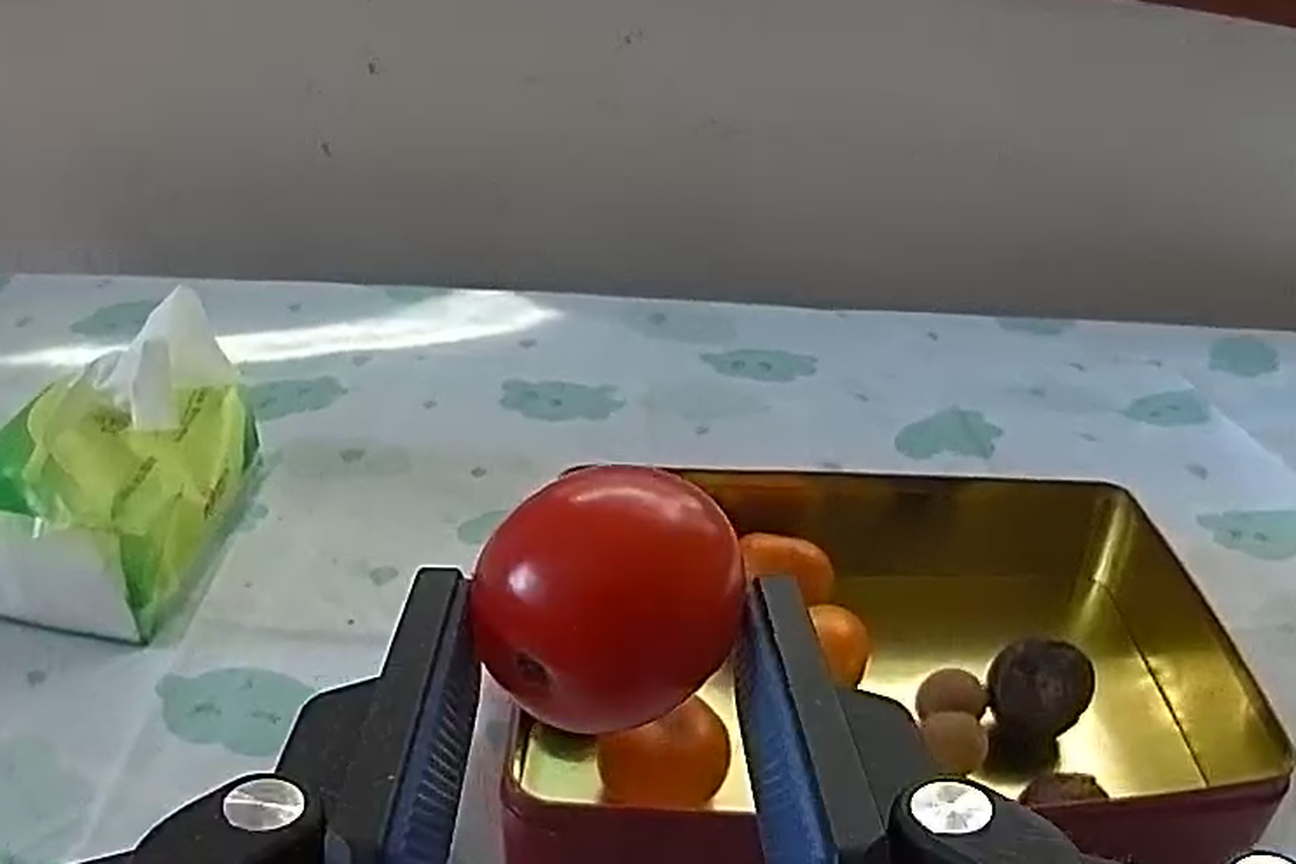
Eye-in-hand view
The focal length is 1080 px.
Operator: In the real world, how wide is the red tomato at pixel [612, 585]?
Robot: ~0.030 meters.
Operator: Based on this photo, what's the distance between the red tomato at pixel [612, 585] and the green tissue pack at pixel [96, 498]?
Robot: ~0.323 meters.
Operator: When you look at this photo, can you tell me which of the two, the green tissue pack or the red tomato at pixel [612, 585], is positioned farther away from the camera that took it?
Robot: The green tissue pack.
